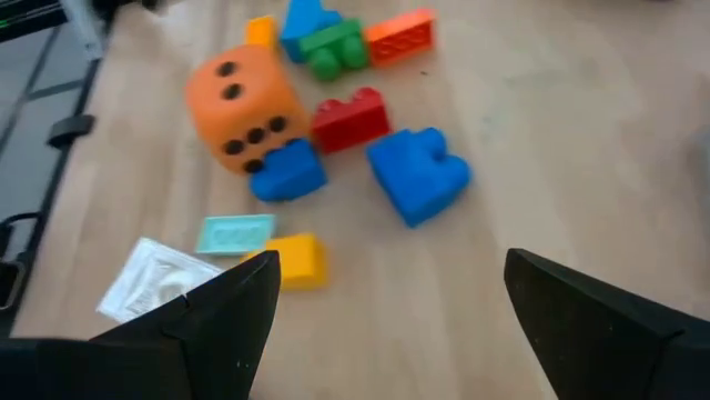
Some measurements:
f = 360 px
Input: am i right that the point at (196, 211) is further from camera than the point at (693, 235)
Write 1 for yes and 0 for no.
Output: 1
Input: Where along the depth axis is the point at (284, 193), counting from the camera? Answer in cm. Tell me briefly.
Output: Approximately 29.9 cm.
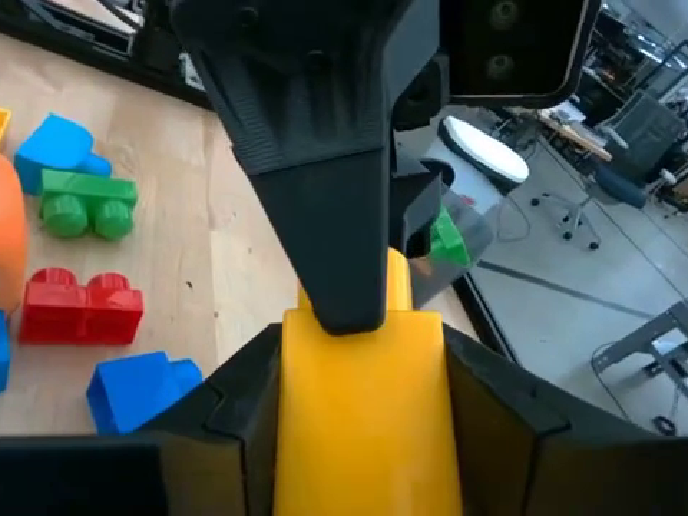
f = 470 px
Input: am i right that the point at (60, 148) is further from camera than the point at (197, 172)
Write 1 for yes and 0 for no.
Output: 0
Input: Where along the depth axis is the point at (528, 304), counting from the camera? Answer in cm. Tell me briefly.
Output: Approximately 271.0 cm.
